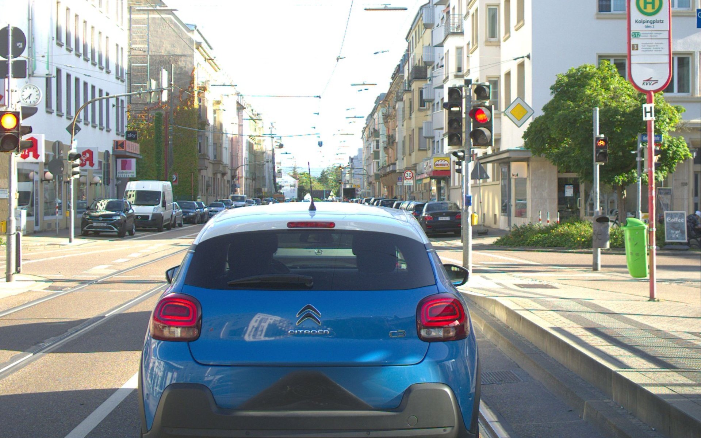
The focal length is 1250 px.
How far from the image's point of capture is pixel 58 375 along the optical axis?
10917mm

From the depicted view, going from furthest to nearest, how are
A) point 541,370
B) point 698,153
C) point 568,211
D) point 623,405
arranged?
point 568,211 → point 698,153 → point 541,370 → point 623,405

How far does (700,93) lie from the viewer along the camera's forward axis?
47584 mm

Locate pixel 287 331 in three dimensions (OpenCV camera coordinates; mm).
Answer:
(-282, 547, 5866)

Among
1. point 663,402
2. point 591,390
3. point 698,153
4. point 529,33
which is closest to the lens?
point 663,402

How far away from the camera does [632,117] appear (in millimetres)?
37559

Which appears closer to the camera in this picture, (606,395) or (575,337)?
(606,395)

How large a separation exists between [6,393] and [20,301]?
870 cm

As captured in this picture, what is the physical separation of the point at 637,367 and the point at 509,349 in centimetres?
358

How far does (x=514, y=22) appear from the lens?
55.6 meters

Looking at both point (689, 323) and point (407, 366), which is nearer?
point (407, 366)

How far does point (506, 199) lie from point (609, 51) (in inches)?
485

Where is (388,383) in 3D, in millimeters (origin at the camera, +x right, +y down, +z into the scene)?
(186, 776, 5772)

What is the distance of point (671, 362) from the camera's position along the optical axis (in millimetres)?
9216

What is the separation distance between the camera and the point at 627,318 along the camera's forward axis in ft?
42.1

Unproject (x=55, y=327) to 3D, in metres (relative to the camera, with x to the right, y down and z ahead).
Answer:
(-3.48, 1.33, 14.85)

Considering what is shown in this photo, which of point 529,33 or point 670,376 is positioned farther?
point 529,33

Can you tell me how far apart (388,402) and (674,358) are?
4.41m

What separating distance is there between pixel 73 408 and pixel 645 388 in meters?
4.03

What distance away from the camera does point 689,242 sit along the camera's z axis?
38.4 metres

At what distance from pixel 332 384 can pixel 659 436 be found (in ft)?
8.23

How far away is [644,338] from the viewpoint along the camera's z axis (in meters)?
10.9

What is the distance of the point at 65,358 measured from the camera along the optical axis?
39.2 feet
